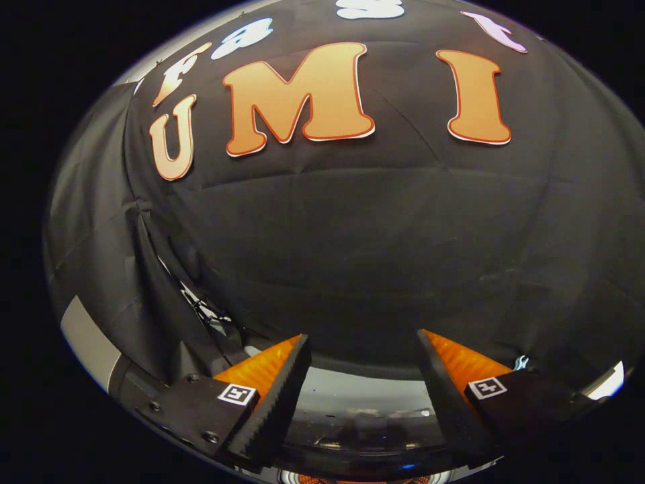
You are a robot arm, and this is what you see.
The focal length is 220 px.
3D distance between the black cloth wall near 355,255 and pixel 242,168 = 0.40 m
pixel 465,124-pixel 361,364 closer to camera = Pixel 465,124
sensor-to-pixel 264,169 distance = 0.51 m
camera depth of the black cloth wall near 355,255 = 0.55 m
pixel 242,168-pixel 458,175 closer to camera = Pixel 458,175
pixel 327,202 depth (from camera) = 0.50 m
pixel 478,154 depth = 0.35 m
